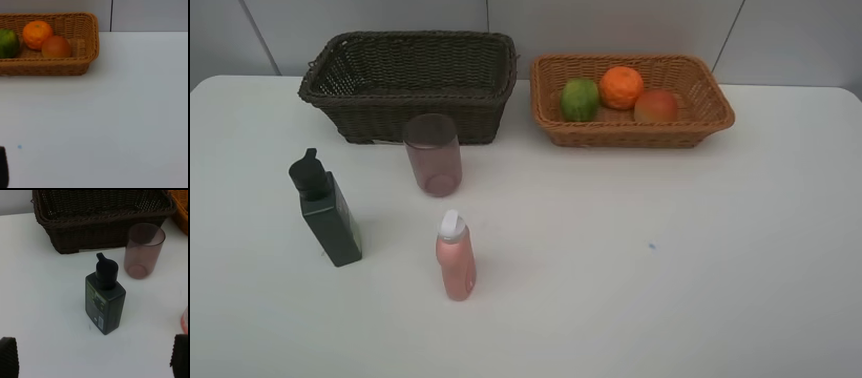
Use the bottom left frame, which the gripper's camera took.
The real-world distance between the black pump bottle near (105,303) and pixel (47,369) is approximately 139 mm.
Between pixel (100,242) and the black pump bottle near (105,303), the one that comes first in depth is the black pump bottle near (105,303).
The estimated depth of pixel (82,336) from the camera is 407 mm.
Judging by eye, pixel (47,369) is 367 mm from the camera.
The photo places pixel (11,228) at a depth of 595 mm.
